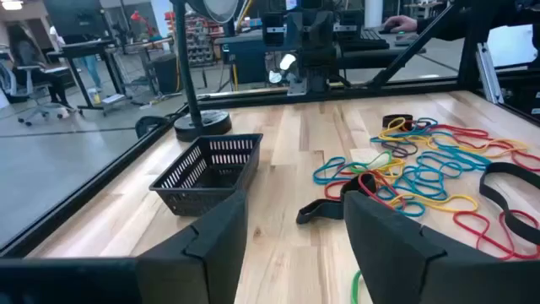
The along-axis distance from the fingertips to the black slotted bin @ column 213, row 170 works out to 351 mm.
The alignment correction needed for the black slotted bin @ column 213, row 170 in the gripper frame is 117 mm left and 136 mm down.
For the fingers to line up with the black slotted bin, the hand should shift 117 mm left.
